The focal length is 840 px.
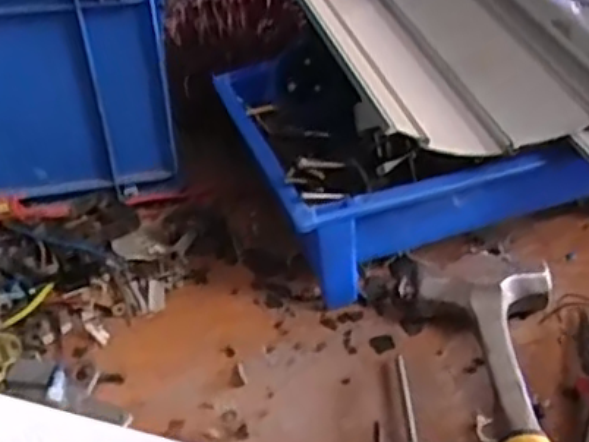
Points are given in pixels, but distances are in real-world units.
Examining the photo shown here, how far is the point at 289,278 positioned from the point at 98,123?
18.4 cm

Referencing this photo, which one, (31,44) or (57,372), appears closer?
(57,372)

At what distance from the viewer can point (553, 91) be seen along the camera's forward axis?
56.5cm

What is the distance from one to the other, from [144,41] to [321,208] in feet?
0.630

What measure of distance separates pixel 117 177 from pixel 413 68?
0.242m

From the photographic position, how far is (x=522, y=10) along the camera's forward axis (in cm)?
63.4

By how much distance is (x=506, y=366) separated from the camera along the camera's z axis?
1.651ft

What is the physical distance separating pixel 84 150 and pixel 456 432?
0.351m

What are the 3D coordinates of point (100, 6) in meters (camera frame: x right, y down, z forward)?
(-0.130, -0.145, 0.596)

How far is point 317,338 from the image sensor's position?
1.840 ft

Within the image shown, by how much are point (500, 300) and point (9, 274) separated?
337 mm

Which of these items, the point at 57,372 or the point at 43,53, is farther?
the point at 43,53

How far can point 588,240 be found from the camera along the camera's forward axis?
62.0cm

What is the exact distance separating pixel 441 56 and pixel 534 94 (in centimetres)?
8.1

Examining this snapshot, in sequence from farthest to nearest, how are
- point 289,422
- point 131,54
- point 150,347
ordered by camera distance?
point 131,54 > point 150,347 > point 289,422

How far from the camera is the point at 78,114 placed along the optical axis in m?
0.641

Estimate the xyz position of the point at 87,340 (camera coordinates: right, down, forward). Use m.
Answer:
(-0.136, 0.079, 0.568)

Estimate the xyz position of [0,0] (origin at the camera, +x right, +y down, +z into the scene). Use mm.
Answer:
(-191, -144, 584)

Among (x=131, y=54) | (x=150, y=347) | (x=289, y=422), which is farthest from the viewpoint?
(x=131, y=54)

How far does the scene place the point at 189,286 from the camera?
23.87 inches

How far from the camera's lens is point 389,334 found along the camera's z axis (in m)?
0.557

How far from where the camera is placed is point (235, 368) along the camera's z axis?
0.542m

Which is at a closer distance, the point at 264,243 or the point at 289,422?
the point at 289,422
